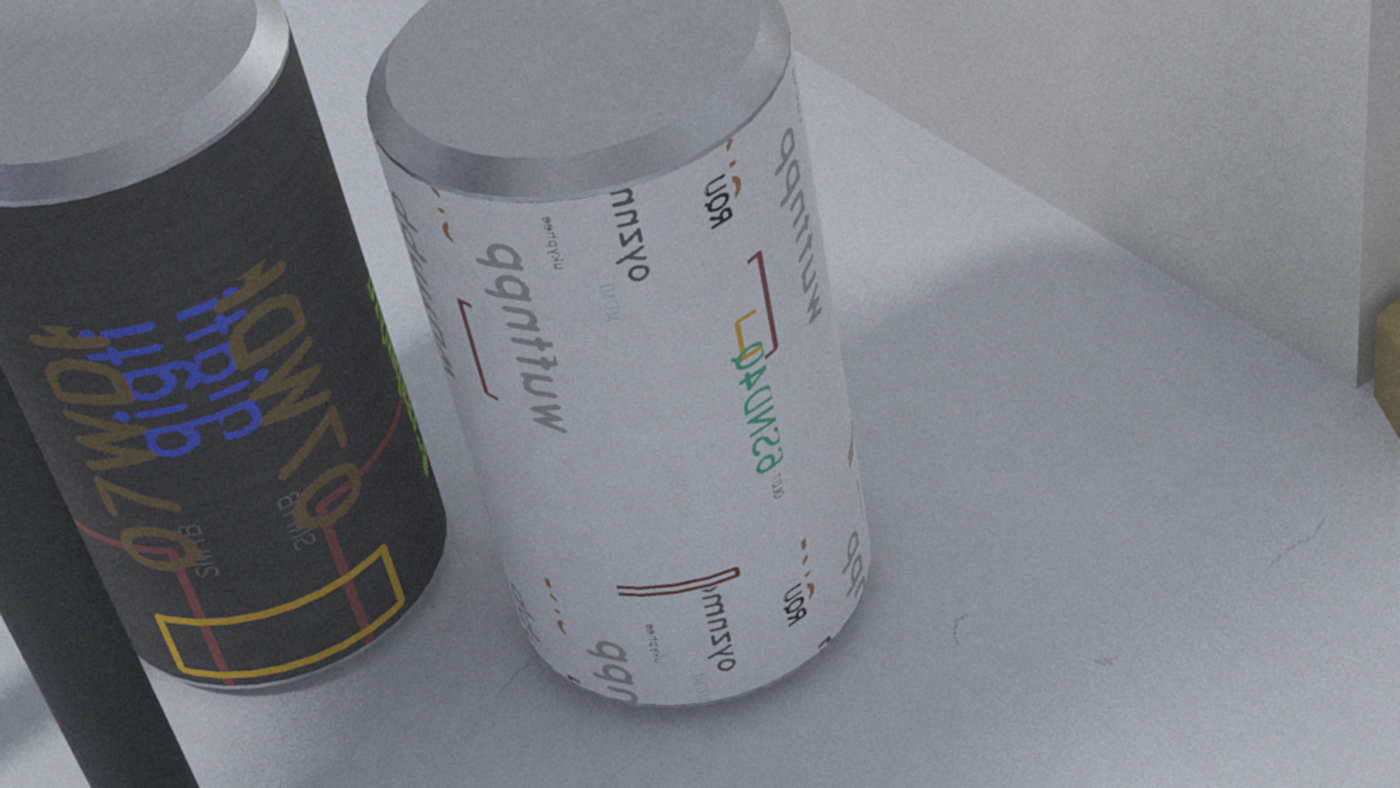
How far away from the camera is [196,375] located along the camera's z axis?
390 mm

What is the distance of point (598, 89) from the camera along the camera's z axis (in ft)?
1.165

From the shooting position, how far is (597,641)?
0.413 meters

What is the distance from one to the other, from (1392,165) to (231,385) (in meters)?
0.206

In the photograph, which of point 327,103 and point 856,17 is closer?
point 856,17

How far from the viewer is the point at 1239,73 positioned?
43.7 cm

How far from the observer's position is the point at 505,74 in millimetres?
362

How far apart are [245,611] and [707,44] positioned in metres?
0.139

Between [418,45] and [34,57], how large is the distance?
6.5 cm

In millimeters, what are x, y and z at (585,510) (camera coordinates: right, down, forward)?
(-19, 19, 389)

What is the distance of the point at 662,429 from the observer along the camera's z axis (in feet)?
1.233

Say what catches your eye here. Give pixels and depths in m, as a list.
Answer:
- can (634,329): 0.362 m

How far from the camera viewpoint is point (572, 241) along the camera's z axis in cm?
35.0

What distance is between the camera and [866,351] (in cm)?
48.7

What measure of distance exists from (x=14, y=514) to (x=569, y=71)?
0.339 feet

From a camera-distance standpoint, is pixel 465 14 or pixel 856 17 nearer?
pixel 465 14

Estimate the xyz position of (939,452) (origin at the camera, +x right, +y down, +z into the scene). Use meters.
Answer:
(0.046, 0.011, 0.463)
